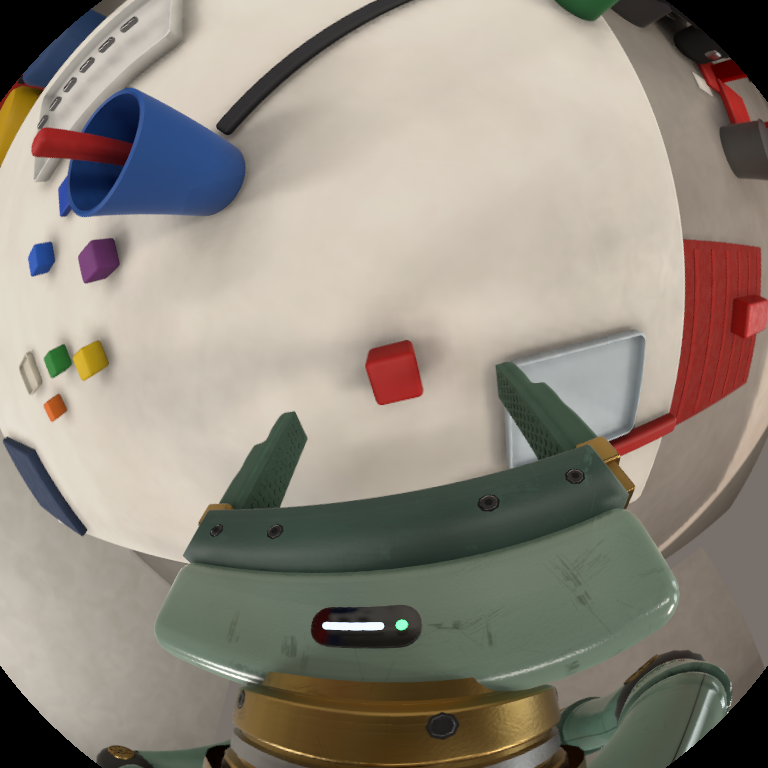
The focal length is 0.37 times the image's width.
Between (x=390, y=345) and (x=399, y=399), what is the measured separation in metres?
0.04

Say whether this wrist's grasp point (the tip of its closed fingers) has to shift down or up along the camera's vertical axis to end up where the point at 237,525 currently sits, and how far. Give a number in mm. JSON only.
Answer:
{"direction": "down", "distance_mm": 27}

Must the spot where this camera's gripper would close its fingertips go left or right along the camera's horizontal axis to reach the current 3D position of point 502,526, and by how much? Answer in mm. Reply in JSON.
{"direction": "right", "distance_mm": 17}

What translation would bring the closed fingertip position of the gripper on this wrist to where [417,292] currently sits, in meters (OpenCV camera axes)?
(0.016, -0.072, 0.033)

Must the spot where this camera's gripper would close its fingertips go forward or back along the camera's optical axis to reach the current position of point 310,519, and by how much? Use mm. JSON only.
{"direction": "back", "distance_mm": 90}

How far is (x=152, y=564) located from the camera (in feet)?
7.64

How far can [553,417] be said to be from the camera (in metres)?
0.09

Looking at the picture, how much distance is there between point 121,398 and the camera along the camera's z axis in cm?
23.1

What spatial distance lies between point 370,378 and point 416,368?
29 mm

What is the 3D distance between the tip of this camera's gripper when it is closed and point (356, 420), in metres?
0.08

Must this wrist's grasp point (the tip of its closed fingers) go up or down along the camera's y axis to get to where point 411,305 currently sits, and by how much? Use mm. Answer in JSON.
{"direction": "up", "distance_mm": 64}

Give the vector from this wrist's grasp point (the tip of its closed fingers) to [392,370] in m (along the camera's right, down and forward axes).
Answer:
(-0.001, -0.019, 0.023)

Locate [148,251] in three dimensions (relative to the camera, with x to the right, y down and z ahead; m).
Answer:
(-0.201, -0.113, 0.168)

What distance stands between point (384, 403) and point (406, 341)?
1.76 inches

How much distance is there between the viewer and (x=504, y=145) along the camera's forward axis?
136 mm

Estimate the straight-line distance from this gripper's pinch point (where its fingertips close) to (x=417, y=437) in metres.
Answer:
0.09

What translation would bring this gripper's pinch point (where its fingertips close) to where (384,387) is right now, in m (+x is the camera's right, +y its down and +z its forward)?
(-0.006, -0.009, 0.028)

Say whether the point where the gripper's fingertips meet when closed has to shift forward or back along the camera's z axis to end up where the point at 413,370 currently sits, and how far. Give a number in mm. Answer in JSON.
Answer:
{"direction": "forward", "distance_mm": 23}

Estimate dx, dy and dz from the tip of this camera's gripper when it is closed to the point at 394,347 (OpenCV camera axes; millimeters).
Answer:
(1, -35, 35)

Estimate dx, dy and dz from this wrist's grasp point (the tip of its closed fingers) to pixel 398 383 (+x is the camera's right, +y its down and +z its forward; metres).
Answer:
(0.003, -0.011, 0.026)
